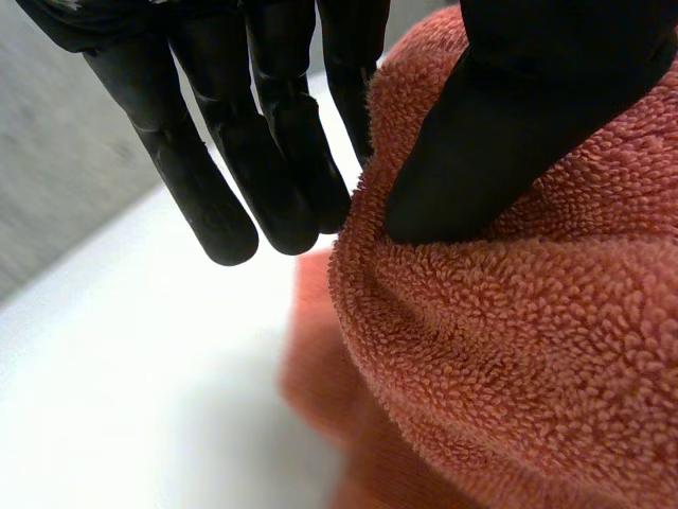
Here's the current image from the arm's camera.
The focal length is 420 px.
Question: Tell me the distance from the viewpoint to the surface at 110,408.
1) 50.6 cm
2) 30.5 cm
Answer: 2)

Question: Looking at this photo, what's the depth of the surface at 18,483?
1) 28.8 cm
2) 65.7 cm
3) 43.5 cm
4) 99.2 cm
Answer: 1)

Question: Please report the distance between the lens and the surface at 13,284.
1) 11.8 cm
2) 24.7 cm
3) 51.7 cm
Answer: 3)

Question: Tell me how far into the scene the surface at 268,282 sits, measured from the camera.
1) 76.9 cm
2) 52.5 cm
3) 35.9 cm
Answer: 3)

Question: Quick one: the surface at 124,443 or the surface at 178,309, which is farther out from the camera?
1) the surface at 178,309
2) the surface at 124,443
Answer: 1)

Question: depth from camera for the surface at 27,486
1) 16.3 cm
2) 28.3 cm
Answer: 2)

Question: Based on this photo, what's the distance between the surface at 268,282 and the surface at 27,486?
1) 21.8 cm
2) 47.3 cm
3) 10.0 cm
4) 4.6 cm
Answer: 1)

